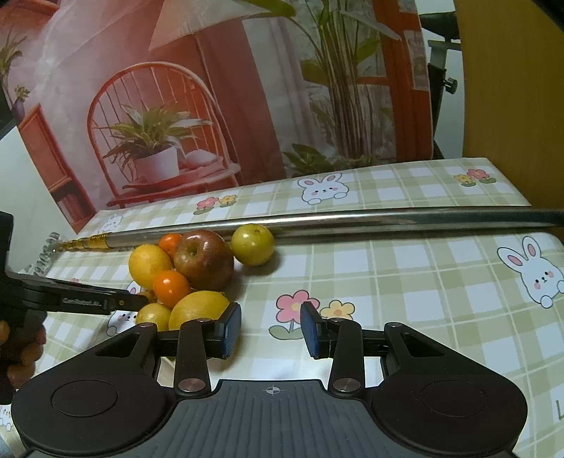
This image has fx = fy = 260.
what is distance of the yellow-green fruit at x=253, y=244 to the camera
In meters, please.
About 0.274 m.

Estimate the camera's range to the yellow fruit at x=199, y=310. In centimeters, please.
Somewhere near 20.5 cm.

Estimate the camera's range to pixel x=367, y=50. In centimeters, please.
The depth is 41.8 cm.

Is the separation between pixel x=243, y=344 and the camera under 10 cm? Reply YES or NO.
NO.

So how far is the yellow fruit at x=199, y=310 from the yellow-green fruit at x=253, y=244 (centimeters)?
I'd say 9.6 cm.

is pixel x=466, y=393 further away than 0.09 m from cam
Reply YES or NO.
NO.

